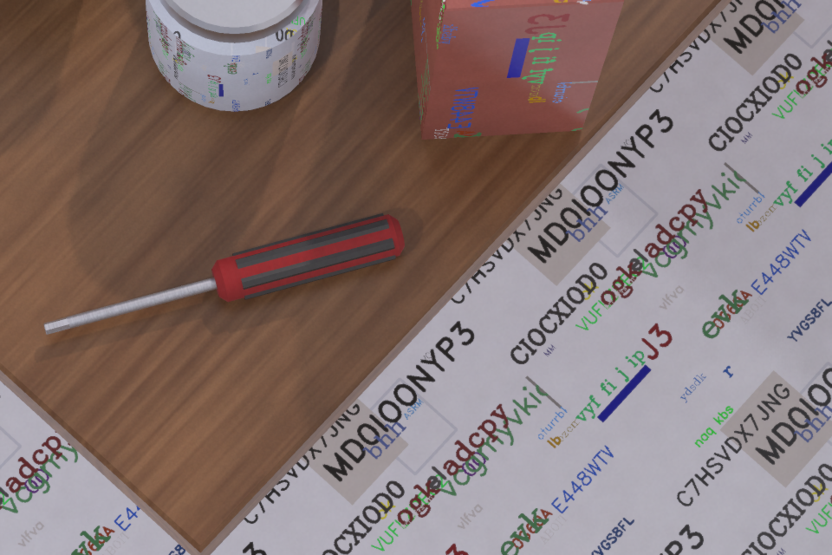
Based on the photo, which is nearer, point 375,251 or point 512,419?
point 375,251

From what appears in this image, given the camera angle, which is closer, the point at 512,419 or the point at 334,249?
the point at 334,249

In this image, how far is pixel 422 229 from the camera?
1.407 metres

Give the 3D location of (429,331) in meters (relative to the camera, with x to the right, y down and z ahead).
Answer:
(0.009, 0.036, 2.258)

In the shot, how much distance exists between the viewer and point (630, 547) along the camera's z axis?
2.227 metres

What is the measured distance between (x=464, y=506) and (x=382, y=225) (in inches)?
33.88

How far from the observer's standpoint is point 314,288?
139.8cm

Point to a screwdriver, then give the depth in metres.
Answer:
(274, 267), 1.380 metres

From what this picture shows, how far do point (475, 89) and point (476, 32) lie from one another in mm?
71

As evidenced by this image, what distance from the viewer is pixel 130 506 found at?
221.7 cm

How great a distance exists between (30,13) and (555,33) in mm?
252

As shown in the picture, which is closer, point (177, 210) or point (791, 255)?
point (177, 210)

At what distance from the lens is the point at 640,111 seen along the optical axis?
2.307 m

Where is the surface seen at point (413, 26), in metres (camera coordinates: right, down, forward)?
(-0.001, -0.106, 1.422)

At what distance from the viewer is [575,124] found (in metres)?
1.412

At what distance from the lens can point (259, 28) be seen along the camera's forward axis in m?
1.324

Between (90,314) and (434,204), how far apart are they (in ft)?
0.499

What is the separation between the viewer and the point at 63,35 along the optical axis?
1.421 meters
